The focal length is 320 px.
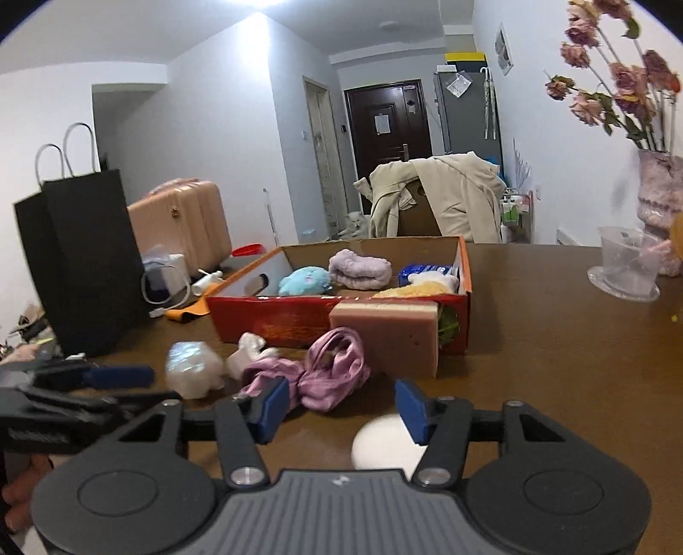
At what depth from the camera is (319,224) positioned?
135.97 inches

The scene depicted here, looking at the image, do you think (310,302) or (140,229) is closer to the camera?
(310,302)

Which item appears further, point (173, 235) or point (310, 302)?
point (173, 235)

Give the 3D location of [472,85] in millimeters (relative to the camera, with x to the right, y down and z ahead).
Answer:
(1194, -2056, 2217)

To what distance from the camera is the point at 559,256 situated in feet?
1.720

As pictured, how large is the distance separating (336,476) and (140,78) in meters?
3.890

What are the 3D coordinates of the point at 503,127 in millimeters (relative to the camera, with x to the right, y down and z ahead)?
(1403, -1582, 2186)

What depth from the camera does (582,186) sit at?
2.932 feet

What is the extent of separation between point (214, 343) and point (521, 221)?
2.045 m

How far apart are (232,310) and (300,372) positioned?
0.152 metres

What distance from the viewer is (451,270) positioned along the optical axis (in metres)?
0.480

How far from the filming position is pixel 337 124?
3.902 metres

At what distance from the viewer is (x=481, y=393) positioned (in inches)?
10.39

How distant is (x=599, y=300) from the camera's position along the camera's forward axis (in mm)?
356

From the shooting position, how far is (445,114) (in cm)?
246.0

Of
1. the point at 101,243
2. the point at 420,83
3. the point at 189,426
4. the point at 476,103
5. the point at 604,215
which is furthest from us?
the point at 420,83

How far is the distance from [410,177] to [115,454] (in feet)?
4.053

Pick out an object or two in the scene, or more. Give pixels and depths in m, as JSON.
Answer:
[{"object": "black paper bag", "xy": [81, 265], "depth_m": 0.405}, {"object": "scrunchie", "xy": [325, 372], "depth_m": 0.276}, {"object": "sponge block", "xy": [384, 337], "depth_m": 0.289}, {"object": "box", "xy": [299, 316], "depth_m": 0.356}]
